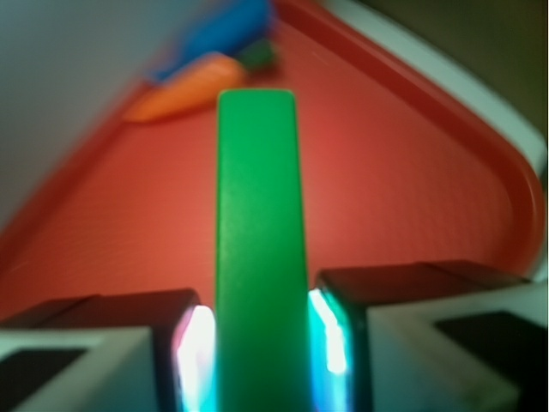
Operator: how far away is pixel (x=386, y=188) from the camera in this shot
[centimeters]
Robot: Close to 20.6cm.
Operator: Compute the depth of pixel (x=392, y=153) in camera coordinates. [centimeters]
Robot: Looks like 21.0cm.
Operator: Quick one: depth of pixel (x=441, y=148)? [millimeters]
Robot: That's 208mm.
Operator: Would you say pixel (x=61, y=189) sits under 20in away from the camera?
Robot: Yes.
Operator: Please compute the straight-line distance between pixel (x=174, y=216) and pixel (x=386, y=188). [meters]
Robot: roughly 0.162m
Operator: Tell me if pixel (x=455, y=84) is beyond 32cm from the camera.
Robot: No.
